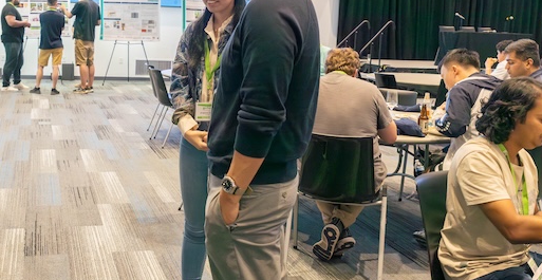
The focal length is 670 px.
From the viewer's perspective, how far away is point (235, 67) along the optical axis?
5.45 ft

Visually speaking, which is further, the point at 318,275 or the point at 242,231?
the point at 318,275

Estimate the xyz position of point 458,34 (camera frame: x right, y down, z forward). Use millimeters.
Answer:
(2796, -1595, 10342)

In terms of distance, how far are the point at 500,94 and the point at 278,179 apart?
87cm

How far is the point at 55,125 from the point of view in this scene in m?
7.15

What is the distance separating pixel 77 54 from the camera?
392 inches

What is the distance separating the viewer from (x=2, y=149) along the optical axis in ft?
18.9

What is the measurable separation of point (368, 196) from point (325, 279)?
1.55ft

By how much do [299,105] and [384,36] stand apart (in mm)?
12048

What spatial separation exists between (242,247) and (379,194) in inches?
70.5

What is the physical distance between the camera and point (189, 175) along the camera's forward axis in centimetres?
246

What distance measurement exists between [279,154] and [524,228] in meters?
0.82

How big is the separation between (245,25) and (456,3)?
13.0m

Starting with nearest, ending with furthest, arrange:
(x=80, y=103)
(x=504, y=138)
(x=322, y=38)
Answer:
(x=504, y=138) → (x=80, y=103) → (x=322, y=38)

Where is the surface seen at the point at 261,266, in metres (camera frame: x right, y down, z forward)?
(-0.03, 0.33, 1.78)

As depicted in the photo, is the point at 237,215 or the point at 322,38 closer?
the point at 237,215

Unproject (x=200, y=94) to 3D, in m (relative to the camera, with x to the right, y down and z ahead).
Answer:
(-0.26, -0.17, 2.43)

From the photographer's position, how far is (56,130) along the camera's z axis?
22.5ft

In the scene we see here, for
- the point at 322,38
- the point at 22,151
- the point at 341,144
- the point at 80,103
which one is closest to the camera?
the point at 341,144

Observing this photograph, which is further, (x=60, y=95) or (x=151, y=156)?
(x=60, y=95)

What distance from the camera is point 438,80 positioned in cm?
704

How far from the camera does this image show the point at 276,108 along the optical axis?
157cm

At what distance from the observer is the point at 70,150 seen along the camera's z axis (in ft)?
19.5
